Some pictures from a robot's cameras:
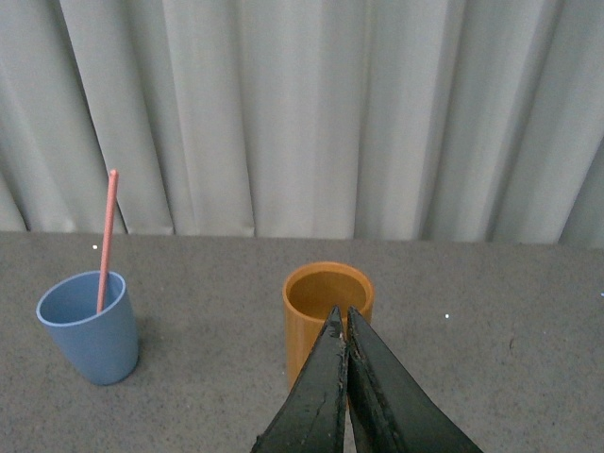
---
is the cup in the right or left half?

Left

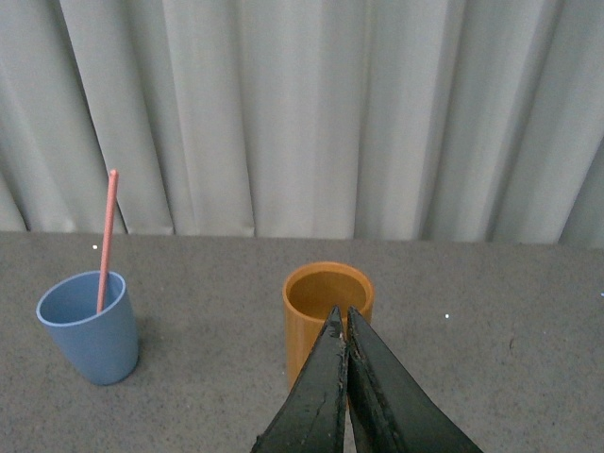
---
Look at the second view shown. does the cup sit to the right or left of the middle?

Left

